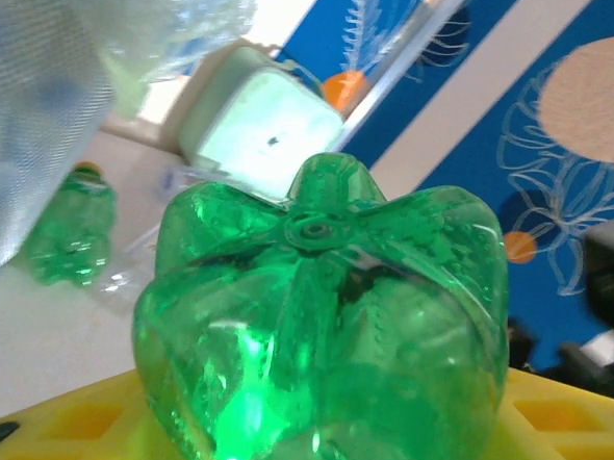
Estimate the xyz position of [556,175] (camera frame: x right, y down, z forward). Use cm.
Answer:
(44.6, -9.8, 71.6)

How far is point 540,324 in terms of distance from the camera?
702mm

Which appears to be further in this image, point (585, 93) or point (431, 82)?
point (431, 82)

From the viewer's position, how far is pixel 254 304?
61mm

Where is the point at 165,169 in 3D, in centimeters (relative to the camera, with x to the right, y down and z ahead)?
(-19.1, -8.2, 55.6)

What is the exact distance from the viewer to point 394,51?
2.912ft

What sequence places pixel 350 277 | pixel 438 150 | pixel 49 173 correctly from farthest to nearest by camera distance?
pixel 438 150
pixel 49 173
pixel 350 277

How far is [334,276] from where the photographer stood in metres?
0.062

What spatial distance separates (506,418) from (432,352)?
0.069 feet

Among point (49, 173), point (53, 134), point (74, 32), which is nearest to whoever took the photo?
point (74, 32)

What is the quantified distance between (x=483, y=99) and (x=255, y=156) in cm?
46.9

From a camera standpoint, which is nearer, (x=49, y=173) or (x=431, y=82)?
(x=49, y=173)

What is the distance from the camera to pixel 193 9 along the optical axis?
0.208 m

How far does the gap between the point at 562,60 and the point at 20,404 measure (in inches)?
35.52

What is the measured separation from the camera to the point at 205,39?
0.780ft

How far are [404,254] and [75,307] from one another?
350mm

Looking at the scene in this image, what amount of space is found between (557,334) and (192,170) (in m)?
0.655

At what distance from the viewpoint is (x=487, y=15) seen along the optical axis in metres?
0.812

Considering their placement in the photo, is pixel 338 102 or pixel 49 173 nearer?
pixel 49 173

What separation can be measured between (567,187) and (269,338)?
80.0cm

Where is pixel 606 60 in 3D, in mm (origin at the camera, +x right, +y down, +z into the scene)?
(519, -293, 687)

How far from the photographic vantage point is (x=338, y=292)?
0.199 ft

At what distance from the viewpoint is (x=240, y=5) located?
0.251 metres
